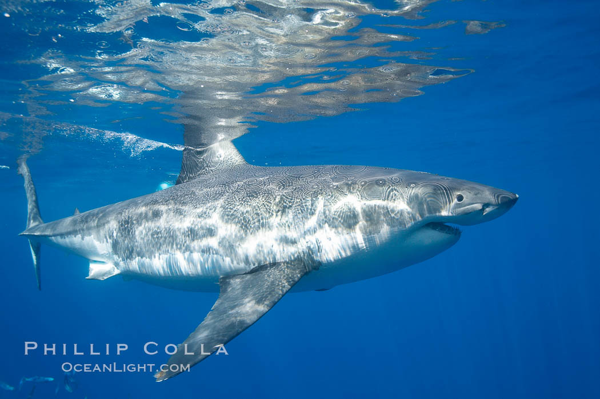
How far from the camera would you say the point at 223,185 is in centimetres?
549

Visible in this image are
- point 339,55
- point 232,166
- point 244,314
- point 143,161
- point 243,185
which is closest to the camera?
point 244,314

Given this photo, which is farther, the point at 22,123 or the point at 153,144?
the point at 153,144

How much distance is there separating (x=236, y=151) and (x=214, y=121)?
317 inches

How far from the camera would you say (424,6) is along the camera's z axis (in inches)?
308

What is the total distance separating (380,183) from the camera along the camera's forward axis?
14.1ft

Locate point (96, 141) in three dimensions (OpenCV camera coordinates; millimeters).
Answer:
(-10226, -2920, 17047)

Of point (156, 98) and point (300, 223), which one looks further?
point (156, 98)

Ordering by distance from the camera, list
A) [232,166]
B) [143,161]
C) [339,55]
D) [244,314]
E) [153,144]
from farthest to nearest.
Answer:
[143,161] > [153,144] > [339,55] > [232,166] > [244,314]

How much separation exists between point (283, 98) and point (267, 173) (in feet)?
27.0

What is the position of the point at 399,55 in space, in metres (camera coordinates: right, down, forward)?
(3.02, -4.35, 10.24)

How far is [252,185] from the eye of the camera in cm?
516

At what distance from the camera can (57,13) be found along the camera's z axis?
7.29 metres

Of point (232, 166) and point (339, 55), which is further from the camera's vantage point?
point (339, 55)

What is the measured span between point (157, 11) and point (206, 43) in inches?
60.3

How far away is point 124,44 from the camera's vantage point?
8.59 metres

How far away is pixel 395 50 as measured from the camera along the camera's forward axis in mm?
9867

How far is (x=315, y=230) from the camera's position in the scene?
4.25 m

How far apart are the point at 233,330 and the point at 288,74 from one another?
9.46 meters

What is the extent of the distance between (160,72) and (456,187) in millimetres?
9541

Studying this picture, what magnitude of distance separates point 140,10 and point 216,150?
11.3 ft

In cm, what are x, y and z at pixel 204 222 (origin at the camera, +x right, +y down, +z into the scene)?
(-141, 33, 497)

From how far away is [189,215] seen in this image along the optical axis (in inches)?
204
